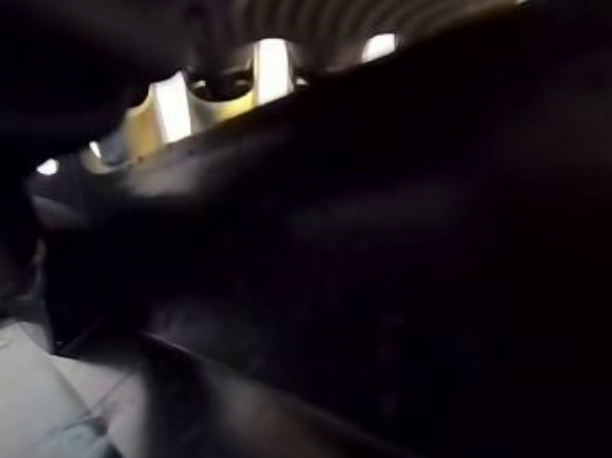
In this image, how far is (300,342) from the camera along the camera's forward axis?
0.077m

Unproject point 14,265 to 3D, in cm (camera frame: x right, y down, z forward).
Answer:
(-5.5, 0.7, 9.8)

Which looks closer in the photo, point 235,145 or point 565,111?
point 565,111

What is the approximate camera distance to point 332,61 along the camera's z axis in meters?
0.093

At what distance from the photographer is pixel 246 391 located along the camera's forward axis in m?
0.082

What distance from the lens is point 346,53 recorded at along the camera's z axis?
0.301ft

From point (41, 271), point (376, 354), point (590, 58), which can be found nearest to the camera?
point (590, 58)

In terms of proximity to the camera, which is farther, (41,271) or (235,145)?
(41,271)

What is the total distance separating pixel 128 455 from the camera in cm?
7.5

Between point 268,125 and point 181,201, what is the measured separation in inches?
0.95

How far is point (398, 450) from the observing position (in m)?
0.063

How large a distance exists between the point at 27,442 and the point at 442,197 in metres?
0.080

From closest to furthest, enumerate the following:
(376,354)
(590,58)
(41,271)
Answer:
1. (590,58)
2. (376,354)
3. (41,271)

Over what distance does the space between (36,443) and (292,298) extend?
5.3 cm

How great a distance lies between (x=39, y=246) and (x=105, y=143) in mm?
24

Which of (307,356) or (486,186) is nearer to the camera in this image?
(486,186)

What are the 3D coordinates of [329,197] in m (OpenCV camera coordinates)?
(0.003, -0.004, 0.065)

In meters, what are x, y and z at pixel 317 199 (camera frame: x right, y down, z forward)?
(0.001, -0.004, 0.066)

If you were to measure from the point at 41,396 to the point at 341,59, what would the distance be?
0.291ft

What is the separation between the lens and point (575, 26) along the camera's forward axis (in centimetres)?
4.5

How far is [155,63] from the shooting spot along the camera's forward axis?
6.2 centimetres

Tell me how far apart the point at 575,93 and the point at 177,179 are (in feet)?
0.191

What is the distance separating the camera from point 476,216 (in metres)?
0.054
